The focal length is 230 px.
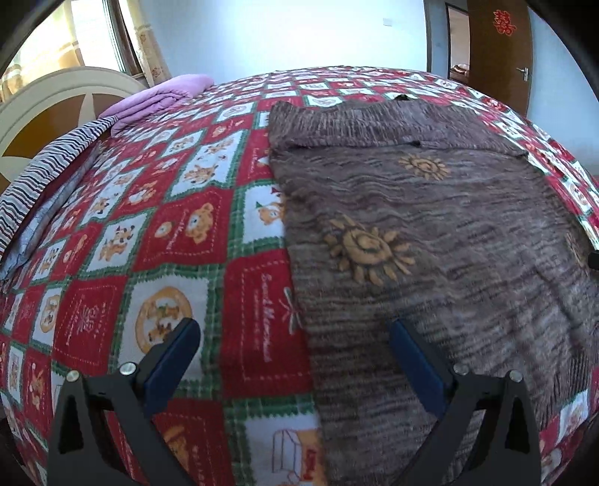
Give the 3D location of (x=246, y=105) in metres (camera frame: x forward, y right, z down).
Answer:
(0.429, -0.103, -0.337)

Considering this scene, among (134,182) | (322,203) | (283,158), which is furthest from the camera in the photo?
(134,182)

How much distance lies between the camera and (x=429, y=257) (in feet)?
0.418

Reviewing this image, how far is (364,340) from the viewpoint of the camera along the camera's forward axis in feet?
0.357

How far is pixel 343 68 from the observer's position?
853mm

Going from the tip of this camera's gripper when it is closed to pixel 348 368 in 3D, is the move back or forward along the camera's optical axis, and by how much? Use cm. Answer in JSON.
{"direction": "back", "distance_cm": 2.8}

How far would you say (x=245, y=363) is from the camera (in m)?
0.113

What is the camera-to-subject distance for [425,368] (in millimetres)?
67

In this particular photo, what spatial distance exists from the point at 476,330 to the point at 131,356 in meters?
0.222

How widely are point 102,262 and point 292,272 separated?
0.203 metres

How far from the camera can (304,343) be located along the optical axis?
116 mm

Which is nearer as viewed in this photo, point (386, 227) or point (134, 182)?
point (386, 227)

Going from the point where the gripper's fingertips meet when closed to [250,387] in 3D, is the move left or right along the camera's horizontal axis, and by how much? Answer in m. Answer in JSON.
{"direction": "left", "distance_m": 0.022}

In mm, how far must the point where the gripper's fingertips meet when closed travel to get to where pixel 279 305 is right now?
9

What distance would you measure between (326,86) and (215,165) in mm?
480

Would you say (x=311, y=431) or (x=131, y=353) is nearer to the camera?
(x=311, y=431)

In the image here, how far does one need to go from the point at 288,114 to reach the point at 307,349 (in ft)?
1.092

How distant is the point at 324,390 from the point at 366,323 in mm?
41

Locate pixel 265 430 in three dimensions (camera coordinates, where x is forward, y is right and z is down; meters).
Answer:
(0.092, -0.014, 0.090)

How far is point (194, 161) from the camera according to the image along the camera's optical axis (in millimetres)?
282

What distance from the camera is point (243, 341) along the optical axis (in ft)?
0.397

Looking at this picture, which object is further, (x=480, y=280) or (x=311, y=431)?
(x=480, y=280)

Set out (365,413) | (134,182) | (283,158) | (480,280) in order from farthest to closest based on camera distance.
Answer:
(134,182)
(283,158)
(480,280)
(365,413)

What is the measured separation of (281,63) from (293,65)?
100 mm

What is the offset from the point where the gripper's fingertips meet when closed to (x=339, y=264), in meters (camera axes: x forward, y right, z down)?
(0.006, 0.029, -0.029)

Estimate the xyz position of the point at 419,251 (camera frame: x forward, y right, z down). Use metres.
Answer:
(0.131, 0.081, -0.002)

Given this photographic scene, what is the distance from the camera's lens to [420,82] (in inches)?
22.25
